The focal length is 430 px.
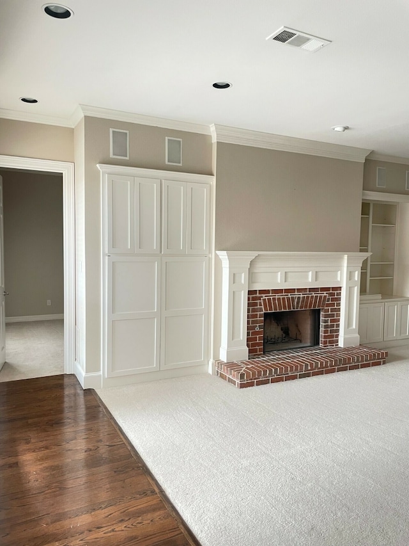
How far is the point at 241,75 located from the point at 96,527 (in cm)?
304

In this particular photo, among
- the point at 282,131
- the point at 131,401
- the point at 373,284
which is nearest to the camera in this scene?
the point at 131,401

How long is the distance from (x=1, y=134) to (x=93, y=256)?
148 cm

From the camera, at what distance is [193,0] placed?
2182 millimetres

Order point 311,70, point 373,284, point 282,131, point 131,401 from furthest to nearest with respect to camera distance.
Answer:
point 373,284
point 282,131
point 131,401
point 311,70

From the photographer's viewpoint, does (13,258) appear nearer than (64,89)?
No

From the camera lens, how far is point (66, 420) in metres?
3.45

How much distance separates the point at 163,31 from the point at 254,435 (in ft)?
9.23

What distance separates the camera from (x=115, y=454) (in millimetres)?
2922

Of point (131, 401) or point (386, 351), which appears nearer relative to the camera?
point (131, 401)

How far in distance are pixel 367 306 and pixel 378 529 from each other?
407 centimetres

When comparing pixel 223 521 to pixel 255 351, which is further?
pixel 255 351

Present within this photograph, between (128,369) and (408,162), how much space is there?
478 centimetres

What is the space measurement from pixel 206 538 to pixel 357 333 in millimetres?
3992

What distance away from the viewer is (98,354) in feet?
13.8

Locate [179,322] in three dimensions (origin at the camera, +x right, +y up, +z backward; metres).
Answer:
(-0.27, -0.53, -4.56)

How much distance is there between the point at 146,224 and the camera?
14.1 ft

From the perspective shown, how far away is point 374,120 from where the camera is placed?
4.23 m

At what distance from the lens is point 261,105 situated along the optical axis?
3836 millimetres

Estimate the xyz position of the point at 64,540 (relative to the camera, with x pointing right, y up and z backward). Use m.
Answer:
(-0.68, -1.30, -2.07)

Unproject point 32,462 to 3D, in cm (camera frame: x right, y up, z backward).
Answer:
(-113, -125, -280)

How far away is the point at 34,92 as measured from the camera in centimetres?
360

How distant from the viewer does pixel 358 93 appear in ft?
11.6
